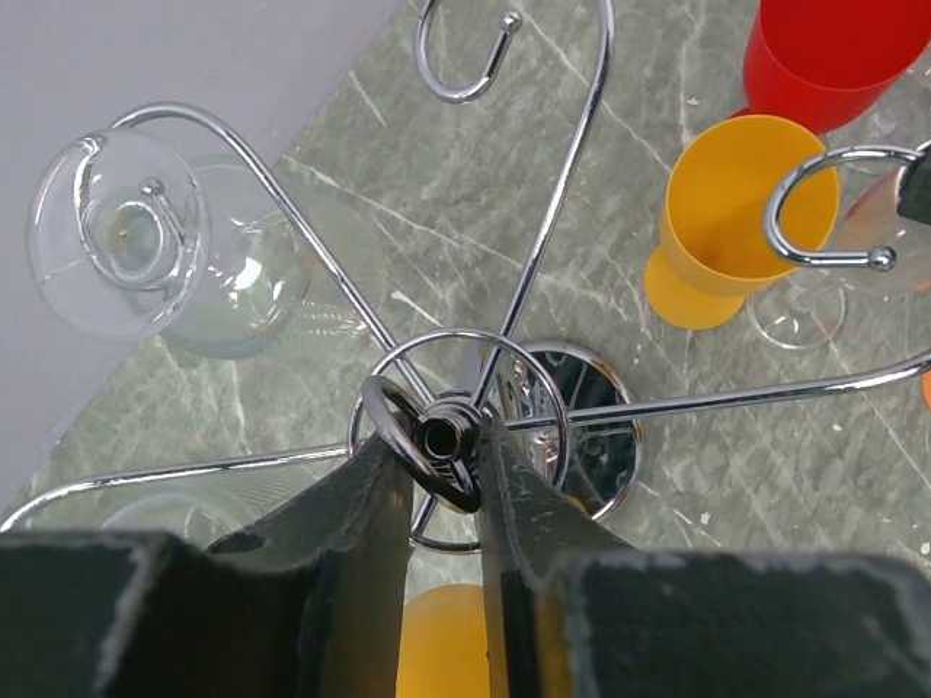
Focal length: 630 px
[INFO] the yellow cup at (755,144) ahead of fingertips along the gripper's axis (metres): 0.215
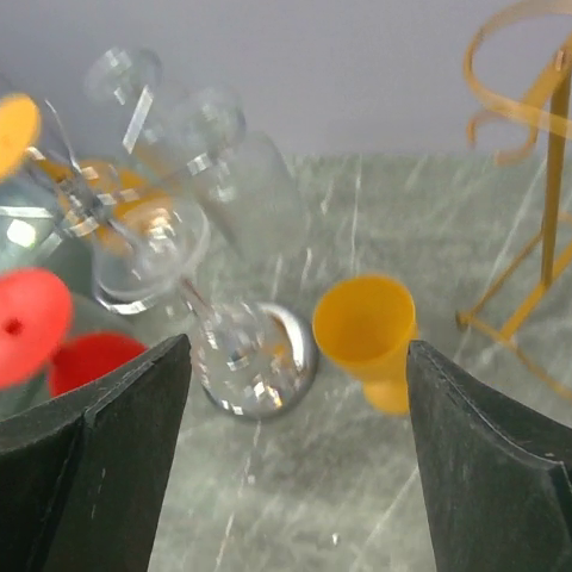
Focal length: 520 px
[INFO] the yellow cup at (364,315) ahead of fingertips along the gripper's axis (metres): 0.199
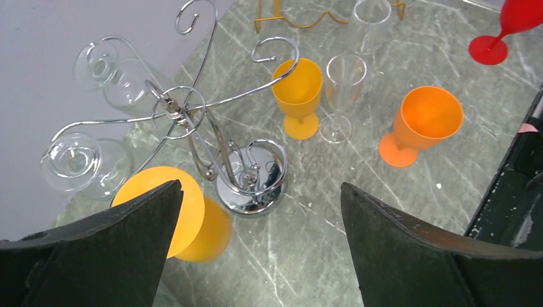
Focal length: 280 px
[INFO] the yellow cup at (296,91) ahead of fingertips along the gripper's axis (metres): 0.341
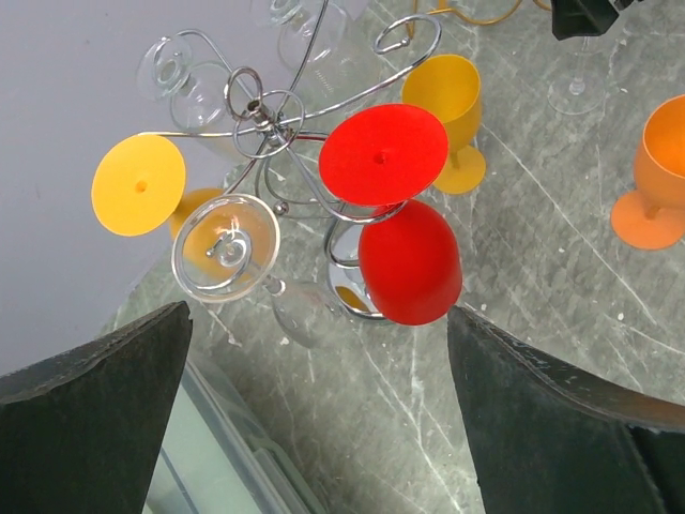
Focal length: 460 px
[INFO] the yellow cup at (441,88) ahead of fingertips along the gripper's axis (metres): 0.395
